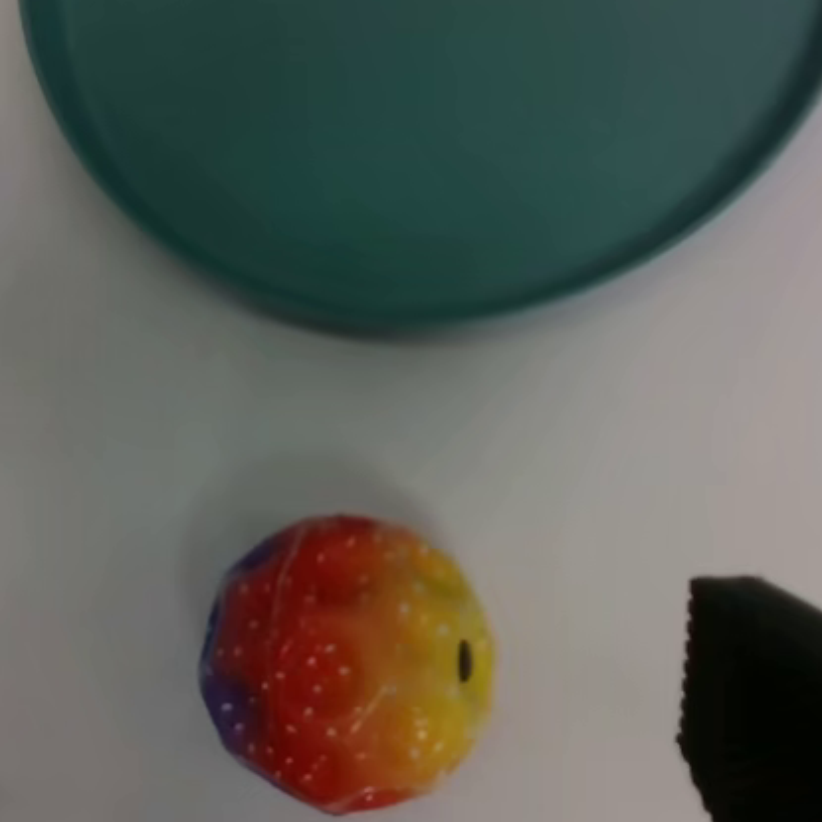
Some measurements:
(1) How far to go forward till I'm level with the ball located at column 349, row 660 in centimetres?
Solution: 11.8 cm forward.
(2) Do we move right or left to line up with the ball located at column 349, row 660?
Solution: I'd say right.
